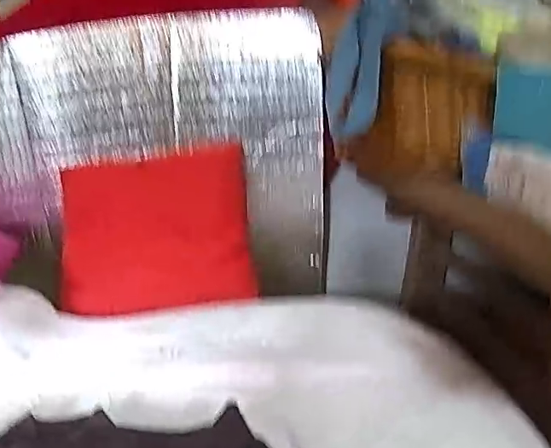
**Question:** How much distance separates the camera from the point at (308, 103)? [cm] A rough figure will do. Tell me briefly.
**Answer:** About 116 centimetres.

**Question:** What's the distance to the point at (227, 20) from the camera position? [cm] A rough figure will do. Tell me briefly.
**Answer:** It's roughly 109 centimetres from the lens.

**Question:** What depth does the camera see the point at (43, 171) at? [cm] A rough figure will do. Tell me briefly.
**Answer:** It's roughly 111 centimetres from the lens.

**Question:** Tell which is farther away: the point at (344, 418) or the point at (320, 152). Tell me briefly.
**Answer:** Looks like the point at (320, 152).

**Question:** How much distance separates the camera from the point at (530, 110)? [cm] A rough figure will do. Tell me briefly.
**Answer:** Close to 63 centimetres.

